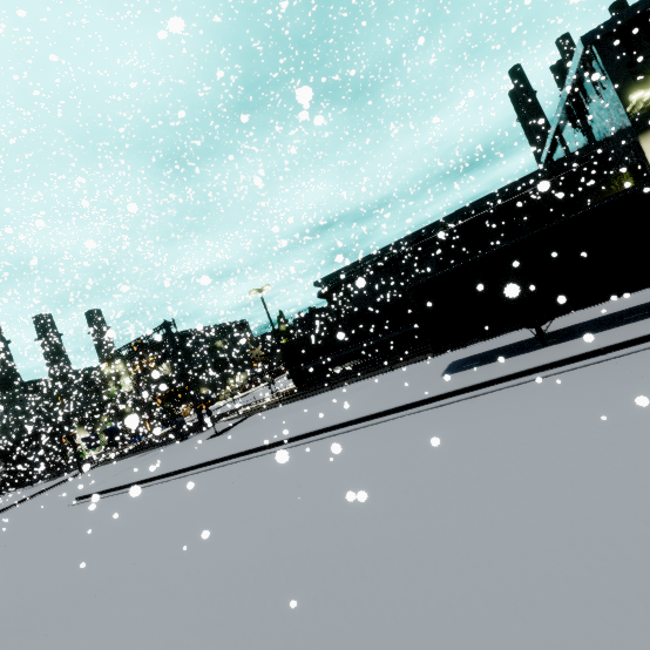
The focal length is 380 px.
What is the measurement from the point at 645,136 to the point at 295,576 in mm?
33859

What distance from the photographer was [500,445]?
24.2ft

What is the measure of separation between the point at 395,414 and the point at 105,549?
9.25 metres

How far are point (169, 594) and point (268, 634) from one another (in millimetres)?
2841

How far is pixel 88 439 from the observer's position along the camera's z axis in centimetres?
5099

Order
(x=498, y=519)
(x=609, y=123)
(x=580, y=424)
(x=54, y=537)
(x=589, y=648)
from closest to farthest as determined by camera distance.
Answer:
(x=589, y=648), (x=498, y=519), (x=580, y=424), (x=54, y=537), (x=609, y=123)

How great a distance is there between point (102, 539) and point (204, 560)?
6297 millimetres

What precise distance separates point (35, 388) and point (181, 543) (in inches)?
2674

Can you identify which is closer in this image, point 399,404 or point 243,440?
point 399,404

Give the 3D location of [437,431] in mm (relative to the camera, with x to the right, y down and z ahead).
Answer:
(2743, 2660, 9484)

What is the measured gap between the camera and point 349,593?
15.6ft

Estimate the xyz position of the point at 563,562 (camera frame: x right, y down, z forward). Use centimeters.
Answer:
(247, 248, 404)

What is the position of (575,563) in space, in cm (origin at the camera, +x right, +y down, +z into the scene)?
(254, 245, 397)

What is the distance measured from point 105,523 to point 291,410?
11409 millimetres

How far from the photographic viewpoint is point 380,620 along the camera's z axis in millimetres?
4136

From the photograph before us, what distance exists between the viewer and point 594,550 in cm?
406

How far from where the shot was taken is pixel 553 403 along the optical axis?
27.9 feet

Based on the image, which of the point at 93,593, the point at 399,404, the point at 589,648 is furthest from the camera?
the point at 399,404

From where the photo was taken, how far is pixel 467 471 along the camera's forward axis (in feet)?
22.4

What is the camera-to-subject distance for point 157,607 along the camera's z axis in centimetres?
609

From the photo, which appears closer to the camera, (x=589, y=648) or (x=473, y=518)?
(x=589, y=648)

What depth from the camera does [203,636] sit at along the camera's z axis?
4925mm

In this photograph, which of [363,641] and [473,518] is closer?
[363,641]
